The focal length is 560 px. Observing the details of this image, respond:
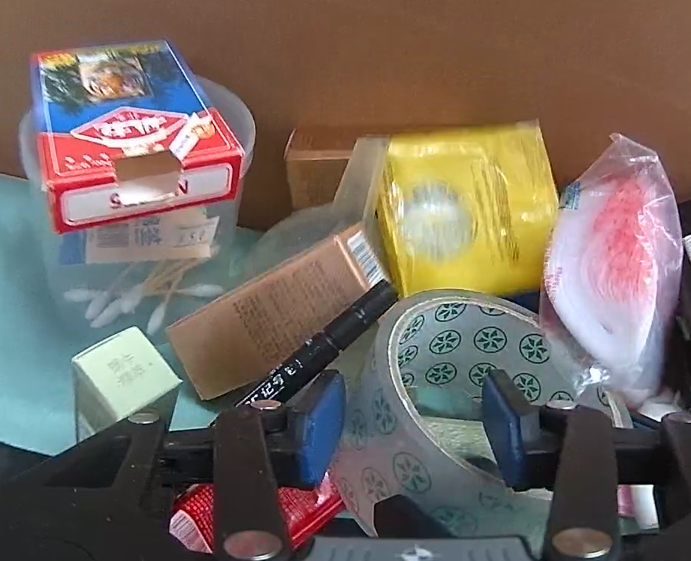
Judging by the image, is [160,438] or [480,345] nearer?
[160,438]

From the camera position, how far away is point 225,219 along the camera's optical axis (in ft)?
0.70

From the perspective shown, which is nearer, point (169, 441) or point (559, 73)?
point (169, 441)

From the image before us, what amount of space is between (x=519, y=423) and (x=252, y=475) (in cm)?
5.3

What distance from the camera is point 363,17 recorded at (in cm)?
21.5

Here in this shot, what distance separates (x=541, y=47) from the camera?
21.6 centimetres

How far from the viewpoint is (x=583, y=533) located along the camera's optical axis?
2.34 inches

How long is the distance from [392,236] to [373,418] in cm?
8.9

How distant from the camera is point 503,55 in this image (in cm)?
22.1

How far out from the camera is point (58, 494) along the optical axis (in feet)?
0.23

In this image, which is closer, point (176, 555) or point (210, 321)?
point (176, 555)

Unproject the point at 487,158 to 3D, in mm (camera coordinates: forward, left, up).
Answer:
(220, -58, 50)

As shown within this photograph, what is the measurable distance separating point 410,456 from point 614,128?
0.638 ft

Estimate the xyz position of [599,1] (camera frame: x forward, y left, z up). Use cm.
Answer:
(19.8, -10.6, 11.9)

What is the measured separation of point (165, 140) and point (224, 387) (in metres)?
0.09

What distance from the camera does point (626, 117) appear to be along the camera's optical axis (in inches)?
9.24

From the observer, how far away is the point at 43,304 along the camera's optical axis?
0.731 ft

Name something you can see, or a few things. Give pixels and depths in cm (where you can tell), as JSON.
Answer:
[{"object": "red-and-white bag", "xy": [612, 264]}, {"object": "clear tape roll", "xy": [462, 339]}, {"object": "black marker", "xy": [319, 347], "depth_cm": 17.8}, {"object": "brown carton", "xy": [274, 317], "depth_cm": 19.2}, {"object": "yellow packet", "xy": [462, 204], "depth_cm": 21.5}, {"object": "card box", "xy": [139, 144], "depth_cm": 15.9}]
